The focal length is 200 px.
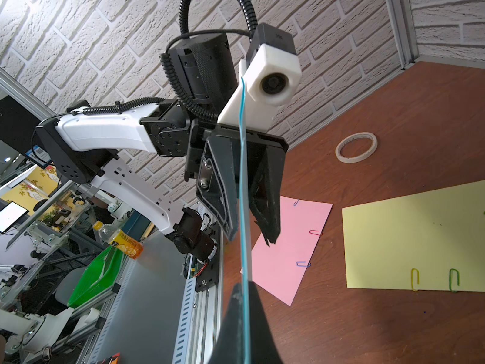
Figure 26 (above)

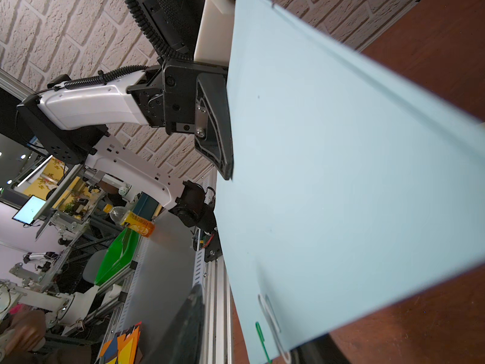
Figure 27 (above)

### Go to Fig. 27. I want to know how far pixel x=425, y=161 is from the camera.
34 mm

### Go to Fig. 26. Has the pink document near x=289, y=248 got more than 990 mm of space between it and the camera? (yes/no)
no

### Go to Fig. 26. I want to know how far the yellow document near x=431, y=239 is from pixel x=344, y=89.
530 mm

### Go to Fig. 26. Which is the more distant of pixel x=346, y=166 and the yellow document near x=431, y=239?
pixel x=346, y=166

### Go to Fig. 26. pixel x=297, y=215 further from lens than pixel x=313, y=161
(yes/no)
no

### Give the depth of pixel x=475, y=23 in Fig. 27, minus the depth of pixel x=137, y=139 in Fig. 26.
47 mm

